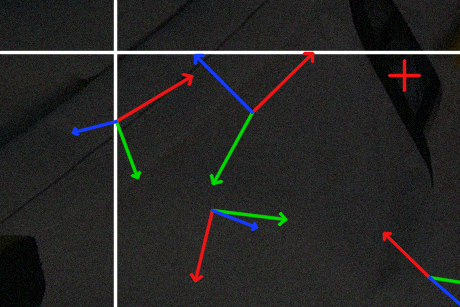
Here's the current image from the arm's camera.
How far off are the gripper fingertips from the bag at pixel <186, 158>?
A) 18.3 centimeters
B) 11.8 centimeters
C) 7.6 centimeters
B
